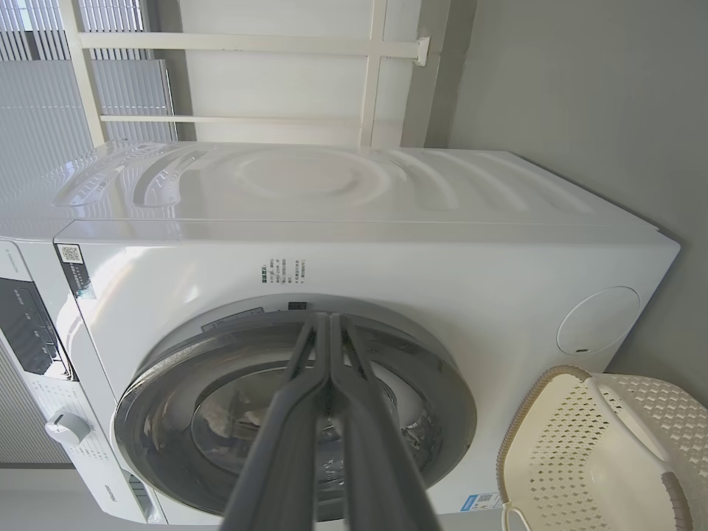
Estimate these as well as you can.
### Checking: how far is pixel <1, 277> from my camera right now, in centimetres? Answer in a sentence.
From the lens, pixel <1, 277> is about 32.9 centimetres away.

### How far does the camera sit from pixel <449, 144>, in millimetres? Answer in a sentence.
Looking through the camera, pixel <449, 144> is about 1010 millimetres away.

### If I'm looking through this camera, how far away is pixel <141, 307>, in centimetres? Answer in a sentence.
In camera coordinates, pixel <141, 307> has a depth of 36.5 centimetres.

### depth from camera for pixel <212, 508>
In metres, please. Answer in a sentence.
From the viewpoint of this photo, pixel <212, 508> is 0.481 metres away.

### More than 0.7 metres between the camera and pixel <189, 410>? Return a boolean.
false

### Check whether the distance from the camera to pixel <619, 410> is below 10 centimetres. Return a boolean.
false

